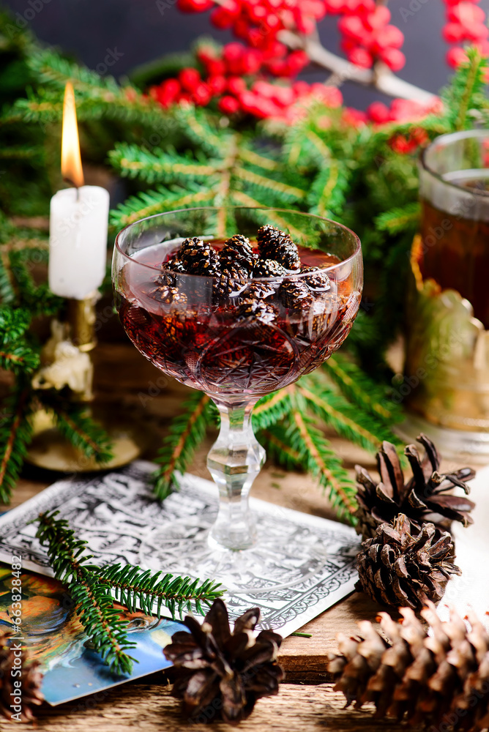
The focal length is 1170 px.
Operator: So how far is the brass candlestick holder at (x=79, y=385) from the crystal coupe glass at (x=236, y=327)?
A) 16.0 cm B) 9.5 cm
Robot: A) 16.0 cm
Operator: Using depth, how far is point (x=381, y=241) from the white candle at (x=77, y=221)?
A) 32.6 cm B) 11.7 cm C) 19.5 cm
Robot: C) 19.5 cm
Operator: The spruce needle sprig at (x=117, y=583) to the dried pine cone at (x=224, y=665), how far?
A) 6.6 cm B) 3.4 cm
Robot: A) 6.6 cm
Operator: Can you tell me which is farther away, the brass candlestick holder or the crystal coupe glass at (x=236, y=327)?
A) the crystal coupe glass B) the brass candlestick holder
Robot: B) the brass candlestick holder
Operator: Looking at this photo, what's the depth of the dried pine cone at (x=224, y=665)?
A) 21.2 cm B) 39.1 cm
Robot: B) 39.1 cm
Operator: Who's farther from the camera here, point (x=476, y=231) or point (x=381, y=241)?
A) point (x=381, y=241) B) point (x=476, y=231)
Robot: A) point (x=381, y=241)
